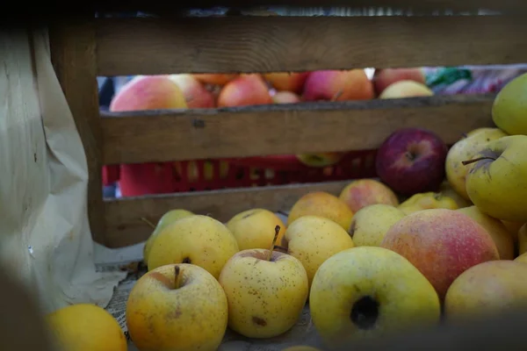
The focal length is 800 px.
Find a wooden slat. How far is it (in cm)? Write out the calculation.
Location: (284, 127)
Edges: (104, 140), (489, 111)
Span in the image = sqrt((489 - 104)^2 + (140 - 111)^2) = 386 px
Real span ≈ 36.3 cm
Distance from the camera = focal length * real span / span in the image = 800 * 36.3 / 386 = 75.2 cm
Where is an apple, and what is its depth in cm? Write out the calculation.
Location: (369, 296)
Edges: (309, 297), (436, 292)
Span in the image = sqrt((436 - 309)^2 + (297 - 292)^2) = 127 px
Real span ≈ 8.0 cm
Distance from the camera = focal length * real span / span in the image = 800 * 8.0 / 127 = 50.4 cm
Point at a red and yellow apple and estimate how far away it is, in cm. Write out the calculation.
Location: (441, 244)
Edges: (385, 235), (498, 254)
Span in the image = sqrt((498 - 385)^2 + (254 - 235)^2) = 115 px
Real span ≈ 7.9 cm
Distance from the camera = focal length * real span / span in the image = 800 * 7.9 / 115 = 55.0 cm
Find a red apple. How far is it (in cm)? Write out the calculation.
Location: (148, 95)
Edges: (111, 99), (182, 92)
Span in the image = sqrt((182 - 111)^2 + (99 - 92)^2) = 71 px
Real span ≈ 7.2 cm
Distance from the camera = focal length * real span / span in the image = 800 * 7.2 / 71 = 81.1 cm
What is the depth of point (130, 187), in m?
0.817
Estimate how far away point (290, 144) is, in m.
0.754
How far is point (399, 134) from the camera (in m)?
0.761
